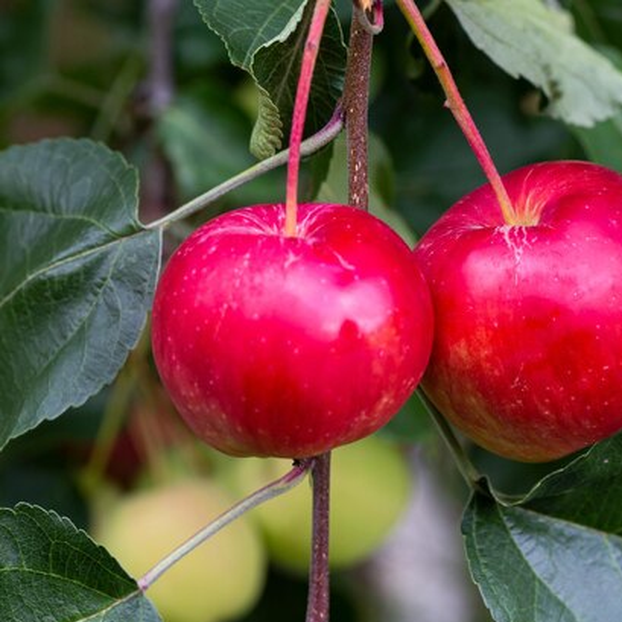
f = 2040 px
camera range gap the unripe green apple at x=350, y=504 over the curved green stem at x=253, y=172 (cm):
23.5
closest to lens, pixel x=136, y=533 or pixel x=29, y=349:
pixel x=29, y=349
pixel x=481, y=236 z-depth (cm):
41.4
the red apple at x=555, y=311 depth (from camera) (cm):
40.7
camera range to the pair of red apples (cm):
40.6
